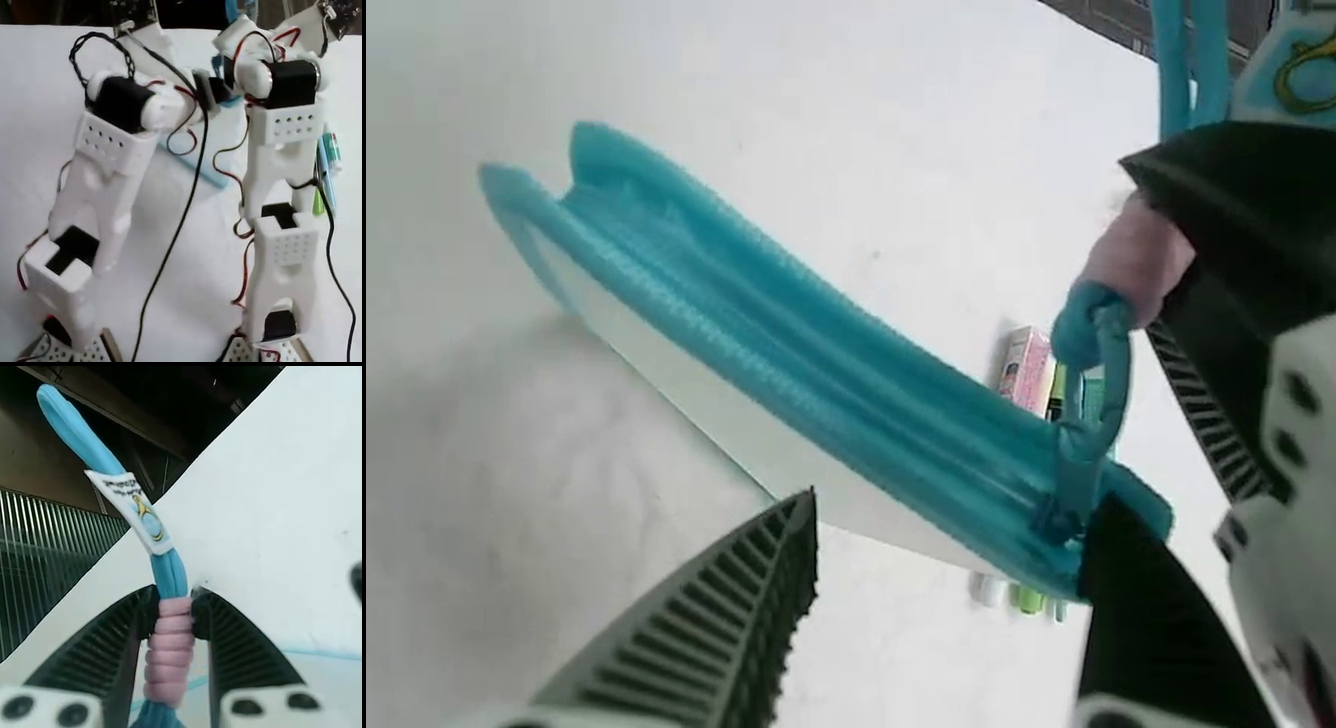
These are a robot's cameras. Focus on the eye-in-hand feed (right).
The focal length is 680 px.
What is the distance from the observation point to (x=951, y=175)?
0.37 meters

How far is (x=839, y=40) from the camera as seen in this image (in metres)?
0.35

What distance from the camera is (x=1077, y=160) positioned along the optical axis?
411mm

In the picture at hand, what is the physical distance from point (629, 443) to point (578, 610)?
7.0cm

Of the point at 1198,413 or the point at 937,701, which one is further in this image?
the point at 937,701

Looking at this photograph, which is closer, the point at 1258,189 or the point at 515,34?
the point at 1258,189

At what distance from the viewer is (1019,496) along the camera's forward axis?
140mm

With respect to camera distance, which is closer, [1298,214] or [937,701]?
[1298,214]

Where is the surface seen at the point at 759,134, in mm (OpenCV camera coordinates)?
(-44, -113, 332)

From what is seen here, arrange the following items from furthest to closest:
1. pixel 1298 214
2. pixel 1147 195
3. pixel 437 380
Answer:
pixel 437 380 > pixel 1147 195 > pixel 1298 214

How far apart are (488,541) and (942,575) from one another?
20.9cm

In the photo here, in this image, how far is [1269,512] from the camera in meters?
0.11

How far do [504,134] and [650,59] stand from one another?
74mm

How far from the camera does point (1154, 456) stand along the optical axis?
412 mm

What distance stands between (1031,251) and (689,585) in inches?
12.99

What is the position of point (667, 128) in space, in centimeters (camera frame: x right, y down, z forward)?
(-8.4, -11.0, 31.5)

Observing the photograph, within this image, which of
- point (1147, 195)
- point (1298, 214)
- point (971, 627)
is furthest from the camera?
point (971, 627)

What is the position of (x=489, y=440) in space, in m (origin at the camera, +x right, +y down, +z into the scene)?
(-0.145, 0.029, 0.277)

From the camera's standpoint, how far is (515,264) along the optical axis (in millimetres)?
286

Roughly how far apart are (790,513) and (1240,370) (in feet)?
0.28

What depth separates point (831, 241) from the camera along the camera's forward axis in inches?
13.46

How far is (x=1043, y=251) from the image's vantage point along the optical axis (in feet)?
1.29

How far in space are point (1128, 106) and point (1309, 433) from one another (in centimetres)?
40.7
